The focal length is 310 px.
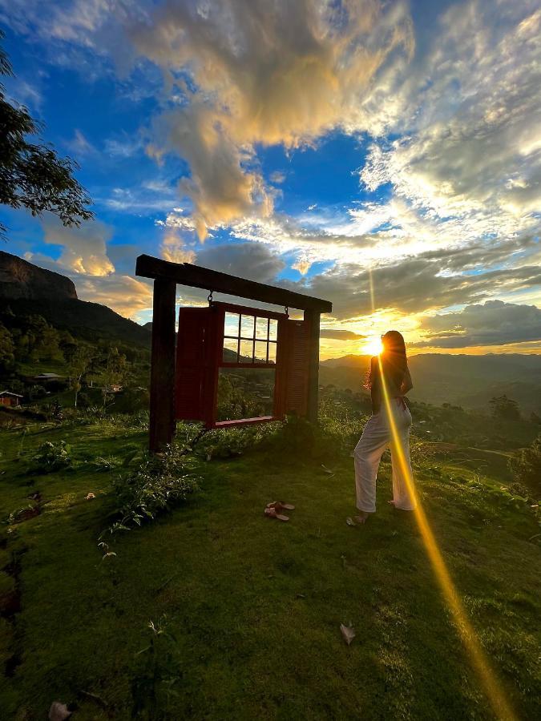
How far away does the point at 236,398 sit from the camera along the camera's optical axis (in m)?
15.2

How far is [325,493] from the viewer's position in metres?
5.11

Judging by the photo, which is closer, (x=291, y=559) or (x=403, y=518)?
(x=291, y=559)

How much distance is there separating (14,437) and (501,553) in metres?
11.6

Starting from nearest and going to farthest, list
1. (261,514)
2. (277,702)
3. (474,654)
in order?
(277,702) < (474,654) < (261,514)

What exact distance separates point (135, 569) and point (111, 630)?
0.72 m

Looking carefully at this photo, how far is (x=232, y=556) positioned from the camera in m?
3.27

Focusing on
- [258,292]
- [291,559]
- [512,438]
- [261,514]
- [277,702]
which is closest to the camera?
[277,702]

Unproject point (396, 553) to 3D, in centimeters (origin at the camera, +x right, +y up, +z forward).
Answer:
(141, -216, 348)

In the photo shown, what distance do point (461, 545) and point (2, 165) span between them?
35.9 ft

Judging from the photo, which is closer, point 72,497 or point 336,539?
point 336,539

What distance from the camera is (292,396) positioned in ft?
26.0

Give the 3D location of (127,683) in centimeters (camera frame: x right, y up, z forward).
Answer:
(-88, -200, 192)

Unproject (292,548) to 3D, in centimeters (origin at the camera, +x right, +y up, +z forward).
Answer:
(24, -209, 346)

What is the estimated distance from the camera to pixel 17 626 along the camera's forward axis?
2336mm

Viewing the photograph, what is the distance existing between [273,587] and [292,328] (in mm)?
5815

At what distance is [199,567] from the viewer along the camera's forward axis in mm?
3066

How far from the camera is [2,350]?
3762 centimetres

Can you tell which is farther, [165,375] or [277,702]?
[165,375]

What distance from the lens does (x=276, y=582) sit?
2.90 meters

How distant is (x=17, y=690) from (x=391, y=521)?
3984 mm

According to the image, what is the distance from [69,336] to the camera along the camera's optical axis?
212ft

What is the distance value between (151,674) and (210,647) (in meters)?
0.40
